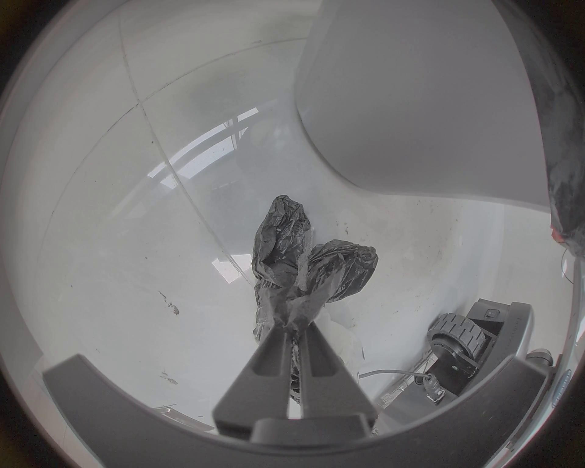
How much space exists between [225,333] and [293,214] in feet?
0.451

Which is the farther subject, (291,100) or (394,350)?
(394,350)

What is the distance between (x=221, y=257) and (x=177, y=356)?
141mm

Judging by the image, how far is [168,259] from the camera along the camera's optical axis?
0.114 m

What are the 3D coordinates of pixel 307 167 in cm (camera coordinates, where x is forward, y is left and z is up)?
(13.4, -1.4, 6.0)

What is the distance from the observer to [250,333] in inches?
5.66

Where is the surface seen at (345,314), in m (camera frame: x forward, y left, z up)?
(0.172, -0.065, -0.098)

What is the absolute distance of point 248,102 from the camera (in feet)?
0.364

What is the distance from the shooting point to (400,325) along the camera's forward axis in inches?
8.43

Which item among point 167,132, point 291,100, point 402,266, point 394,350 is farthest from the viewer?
point 394,350

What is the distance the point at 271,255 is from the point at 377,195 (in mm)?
135

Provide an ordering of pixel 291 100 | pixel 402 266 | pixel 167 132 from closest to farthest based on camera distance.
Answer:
pixel 167 132, pixel 291 100, pixel 402 266

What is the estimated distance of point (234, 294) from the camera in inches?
5.28

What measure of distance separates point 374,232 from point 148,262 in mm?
228

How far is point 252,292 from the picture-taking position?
0.453 feet

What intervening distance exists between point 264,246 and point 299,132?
0.105 m

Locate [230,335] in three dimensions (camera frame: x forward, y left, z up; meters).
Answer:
(0.139, 0.063, -0.105)

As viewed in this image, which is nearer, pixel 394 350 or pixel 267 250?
pixel 267 250

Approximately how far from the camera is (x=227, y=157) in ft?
0.379

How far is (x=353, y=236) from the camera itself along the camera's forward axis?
6.20 inches

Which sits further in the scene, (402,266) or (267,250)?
(402,266)

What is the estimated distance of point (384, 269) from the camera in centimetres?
17.8

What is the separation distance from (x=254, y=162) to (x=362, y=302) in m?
0.193
